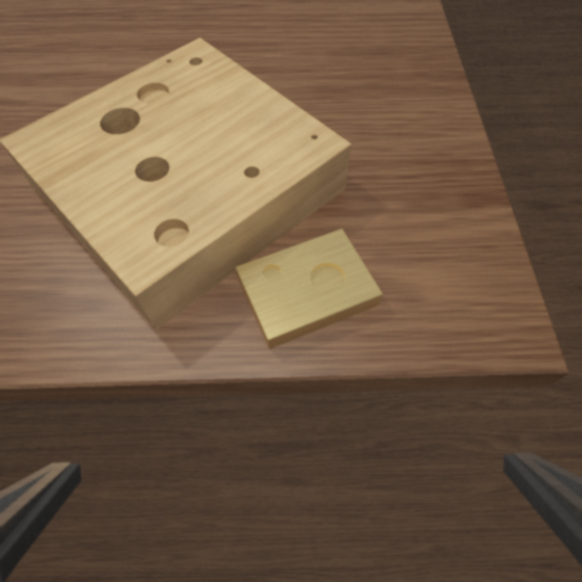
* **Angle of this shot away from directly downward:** 30°
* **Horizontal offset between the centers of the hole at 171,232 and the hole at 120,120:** 12 centimeters
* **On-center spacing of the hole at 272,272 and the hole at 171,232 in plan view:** 7 centimeters
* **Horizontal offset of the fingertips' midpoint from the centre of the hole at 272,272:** 16 centimeters
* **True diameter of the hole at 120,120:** 3 centimeters
